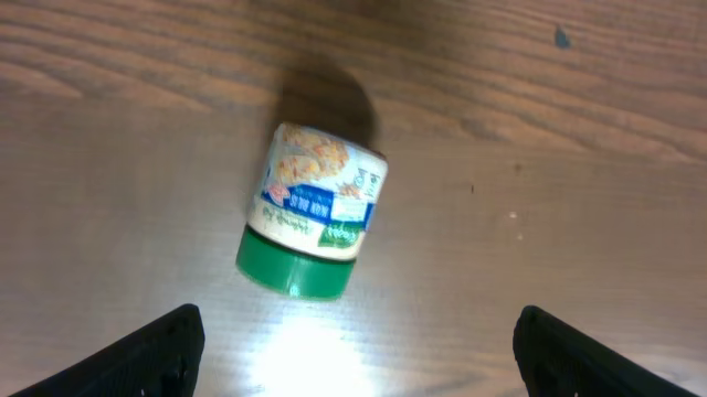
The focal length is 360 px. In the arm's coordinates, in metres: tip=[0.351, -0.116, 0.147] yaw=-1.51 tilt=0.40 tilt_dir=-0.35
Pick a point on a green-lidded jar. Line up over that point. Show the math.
Green-lidded jar: pixel (313, 205)
Spot straight below the gripper: (325, 251)
Gap right in the picture ≈ -0.007 m
Gap up in the picture ≈ 0.023 m
Picture right, in the arm's axes = (cos(yaw), sin(yaw)) = (cos(-1.51), sin(-1.51)) = (0.061, -0.998)
Picture up, in the arm's axes = (-sin(yaw), cos(yaw)) = (0.998, 0.061)
Move = gap right × picture right + gap up × picture up = -0.007 × (0.061, -0.998) + 0.023 × (0.998, 0.061) = (0.023, 0.008) m
New position = tip + move = (0.351, -0.116) + (0.023, 0.008) = (0.374, -0.108) m
Distance to move = √(0.023² + 0.008²) = 0.024 m
Already lined up (within 0.02 m)? 0.024 ≥ 0.02, so no
